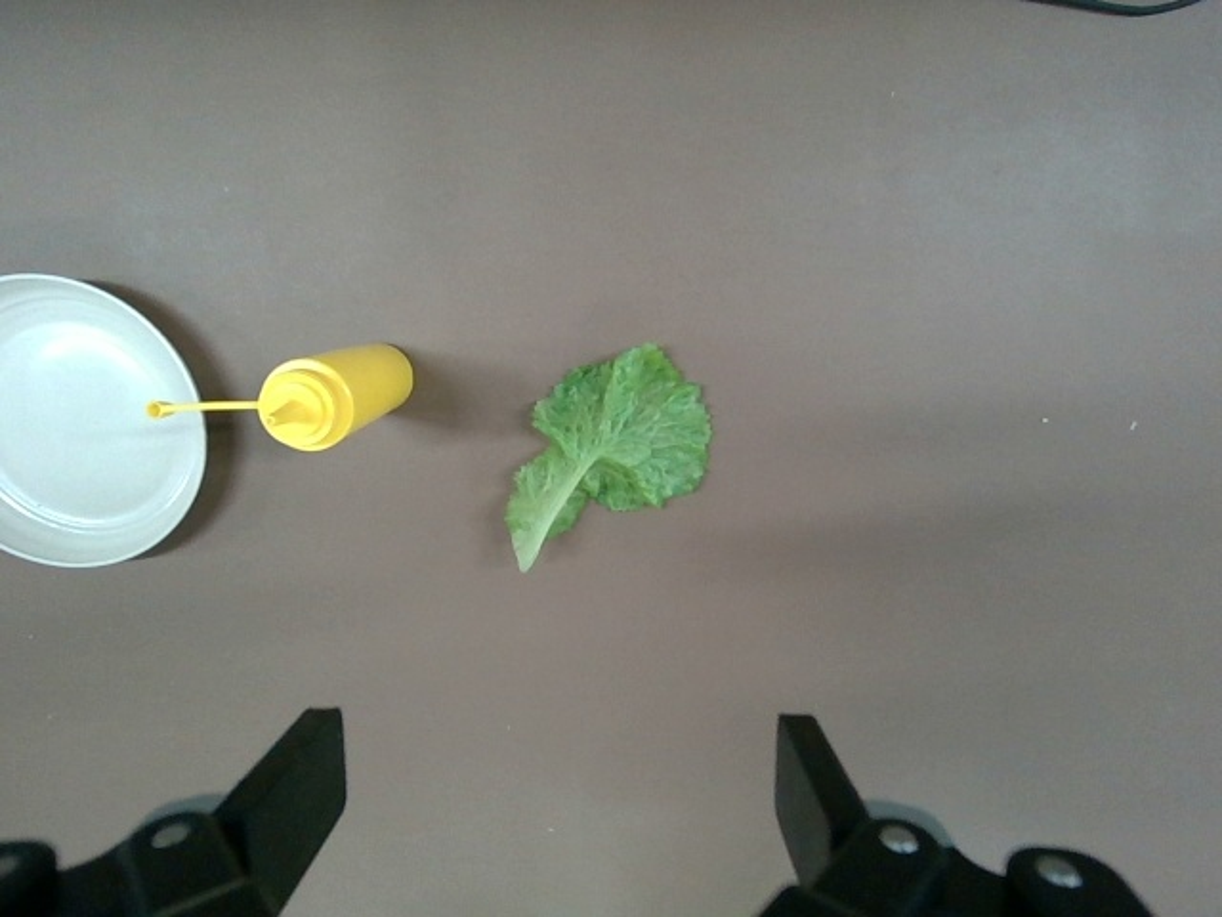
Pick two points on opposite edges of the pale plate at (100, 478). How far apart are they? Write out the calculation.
Physical size ≈ 18.9 cm
Edge pixels: (103, 293), (103, 564)
Apparent size = 564 - 293 = 271 px
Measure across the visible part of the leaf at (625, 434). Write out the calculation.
Physical size ≈ 14.0 cm
Edge pixels: (517, 485), (700, 399)
Apparent size = sqrt((700 - 517)^2 + (485 - 399)^2) = 202 px
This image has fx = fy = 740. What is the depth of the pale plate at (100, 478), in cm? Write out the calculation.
Distance = focal length * physical size / apparent size = 740 * 18.9 / 271 = 51.6 cm
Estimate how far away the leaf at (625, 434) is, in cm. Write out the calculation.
Distance = focal length * physical size / apparent size = 740 * 14.0 / 202 = 51.3 cm
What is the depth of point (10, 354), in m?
0.50
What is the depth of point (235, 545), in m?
0.54
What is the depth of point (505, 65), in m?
0.47
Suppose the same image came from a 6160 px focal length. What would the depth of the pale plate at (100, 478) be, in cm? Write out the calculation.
Distance = focal length * physical size / apparent size = 6160 * 18.9 / 271 = 429.6 cm
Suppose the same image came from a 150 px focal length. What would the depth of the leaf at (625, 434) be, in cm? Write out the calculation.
Distance = focal length * physical size / apparent size = 150 * 14.0 / 202 = 10.4 cm
